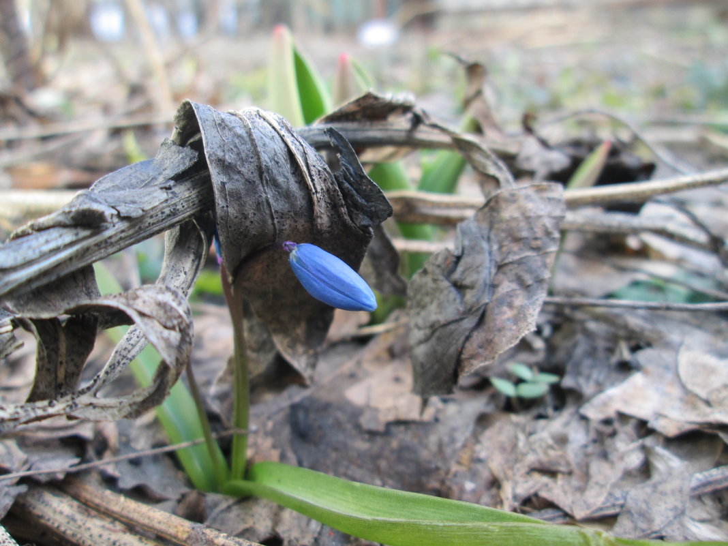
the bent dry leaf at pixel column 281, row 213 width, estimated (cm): 2.4
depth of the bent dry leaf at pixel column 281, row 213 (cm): 8.5
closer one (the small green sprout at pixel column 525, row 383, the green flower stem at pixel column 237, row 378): green flower stem
